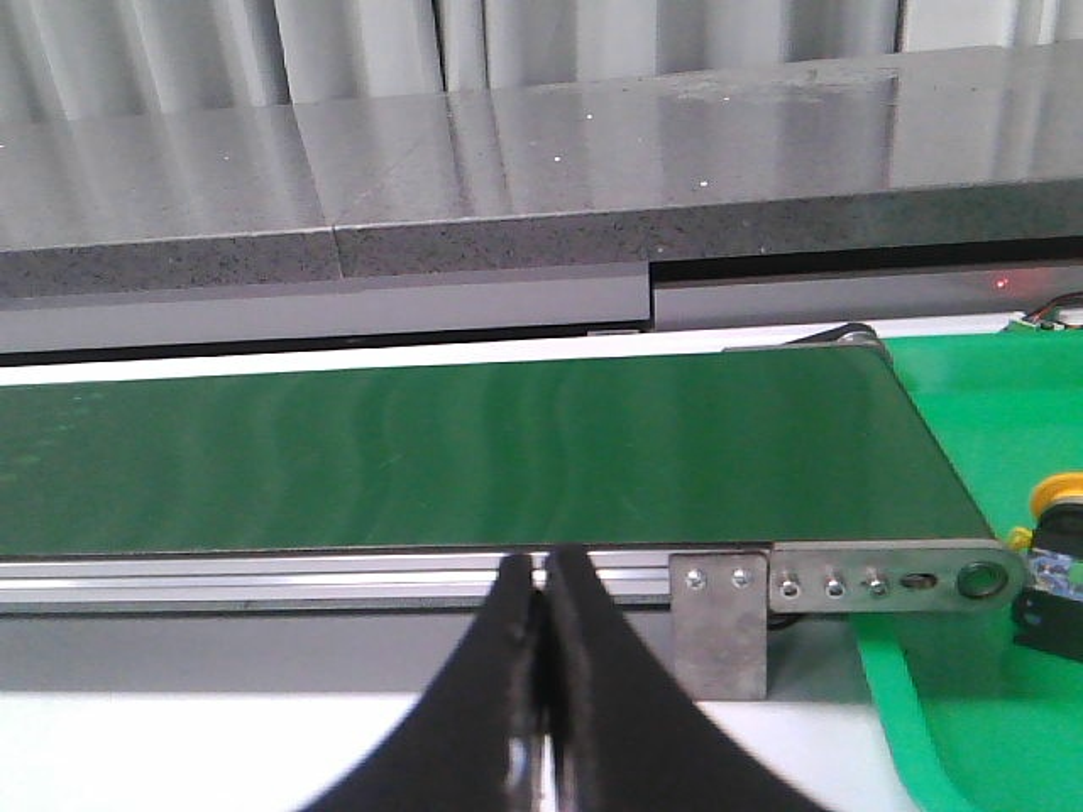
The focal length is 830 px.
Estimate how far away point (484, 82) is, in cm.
114.0
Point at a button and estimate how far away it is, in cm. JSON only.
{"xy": [1053, 574], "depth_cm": 31.8}
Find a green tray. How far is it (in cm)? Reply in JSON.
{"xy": [956, 719], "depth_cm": 29.9}
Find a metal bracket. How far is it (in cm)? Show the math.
Position in the image: (720, 618)
Endpoints: (672, 625), (765, 625)
Apparent size = 765 − 672 = 93 px
Physical size ≈ 3.3 cm
Distance from the camera = focal length × physical size / apparent size = 830 × 3.3 / 93 = 29.5 cm
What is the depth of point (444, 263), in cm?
59.3
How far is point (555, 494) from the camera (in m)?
0.33
